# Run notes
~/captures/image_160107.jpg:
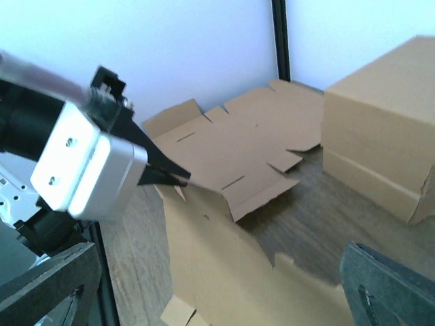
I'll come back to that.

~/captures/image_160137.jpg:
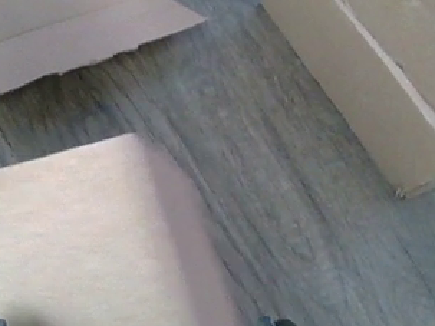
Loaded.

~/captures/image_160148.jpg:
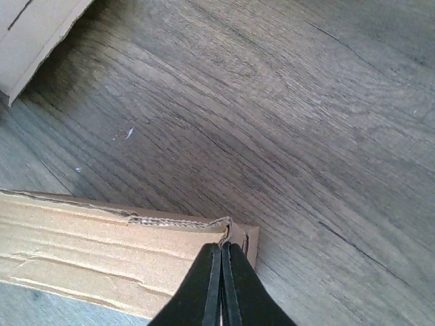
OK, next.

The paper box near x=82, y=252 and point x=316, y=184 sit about 174mm from each other.
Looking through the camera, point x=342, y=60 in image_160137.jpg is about 408mm away.
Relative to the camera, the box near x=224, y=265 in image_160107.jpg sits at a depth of 288mm.
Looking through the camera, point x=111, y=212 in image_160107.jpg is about 130mm away.
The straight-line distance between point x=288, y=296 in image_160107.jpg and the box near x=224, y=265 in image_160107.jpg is 83mm.
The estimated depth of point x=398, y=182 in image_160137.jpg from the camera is 413mm.
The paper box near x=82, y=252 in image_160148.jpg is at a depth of 145mm.
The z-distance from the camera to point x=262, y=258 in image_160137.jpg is 363mm.
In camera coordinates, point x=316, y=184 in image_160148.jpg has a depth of 216mm.
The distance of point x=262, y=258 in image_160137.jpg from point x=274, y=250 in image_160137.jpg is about 11mm.
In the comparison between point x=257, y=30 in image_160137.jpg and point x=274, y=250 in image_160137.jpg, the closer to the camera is point x=274, y=250 in image_160137.jpg.
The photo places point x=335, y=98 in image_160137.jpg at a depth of 429mm.
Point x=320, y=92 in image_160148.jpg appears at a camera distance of 229mm.
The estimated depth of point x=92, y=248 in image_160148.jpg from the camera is 144mm.
